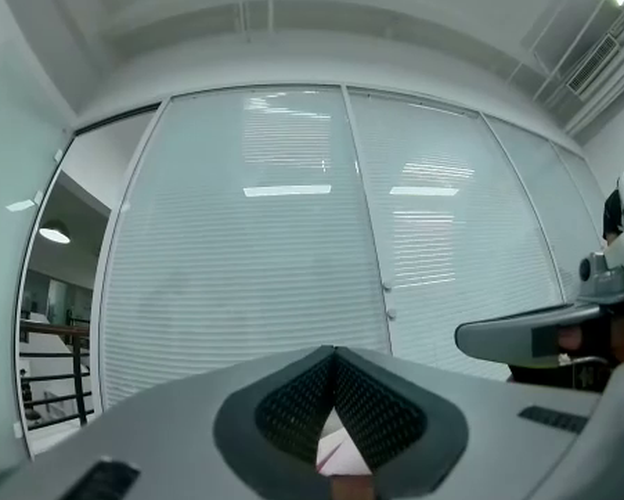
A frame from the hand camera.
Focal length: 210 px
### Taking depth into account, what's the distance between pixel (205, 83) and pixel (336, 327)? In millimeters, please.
1593mm

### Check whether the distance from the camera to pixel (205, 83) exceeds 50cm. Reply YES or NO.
YES

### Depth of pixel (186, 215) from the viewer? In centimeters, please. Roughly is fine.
77cm

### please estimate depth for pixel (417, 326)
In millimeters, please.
644mm

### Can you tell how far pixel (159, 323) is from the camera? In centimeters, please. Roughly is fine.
64cm

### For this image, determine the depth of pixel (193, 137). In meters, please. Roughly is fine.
0.91m

